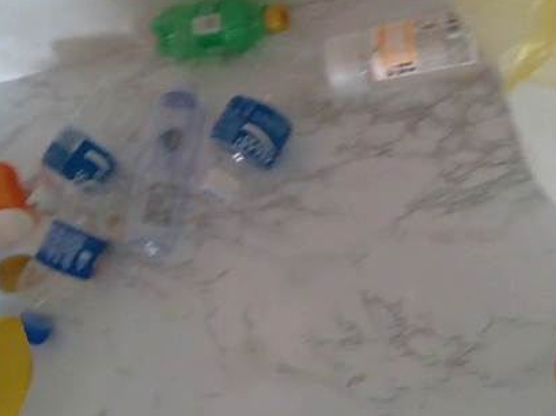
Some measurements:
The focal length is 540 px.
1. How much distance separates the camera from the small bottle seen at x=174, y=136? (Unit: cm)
55 centimetres.
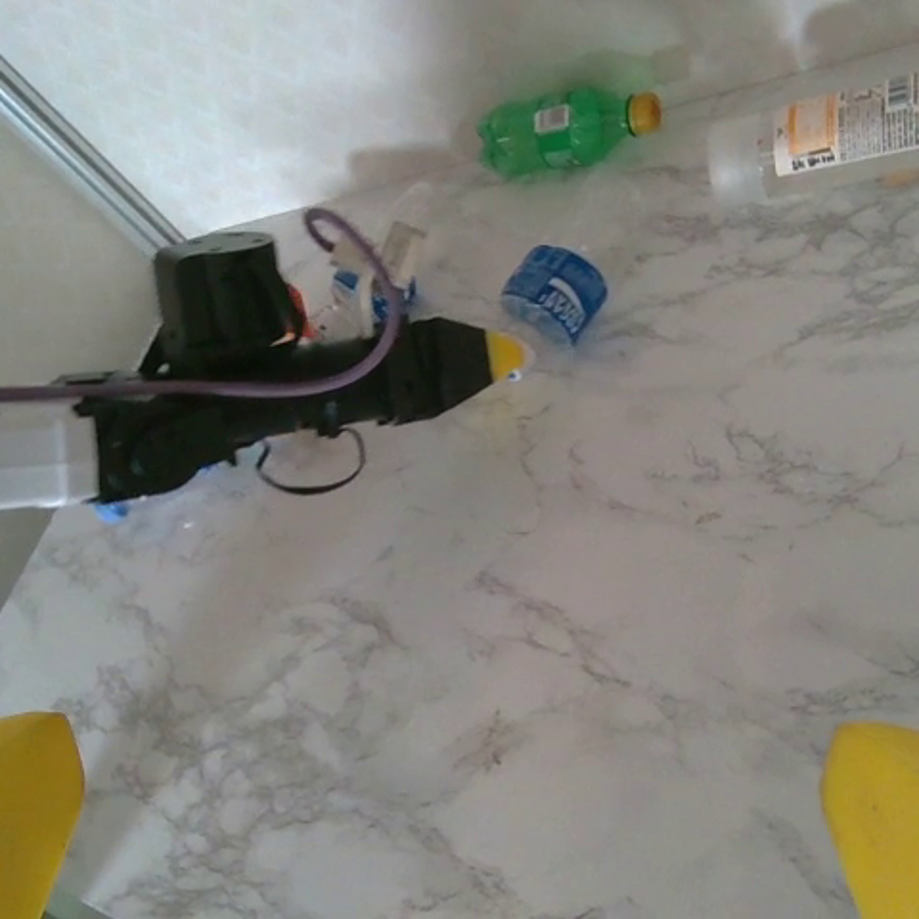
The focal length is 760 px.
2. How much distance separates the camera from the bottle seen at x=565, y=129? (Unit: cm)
61 centimetres.
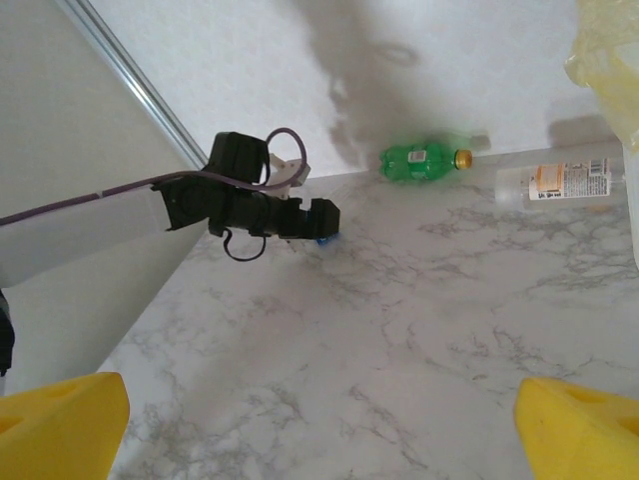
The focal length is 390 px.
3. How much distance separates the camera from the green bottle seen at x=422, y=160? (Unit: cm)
64 centimetres.
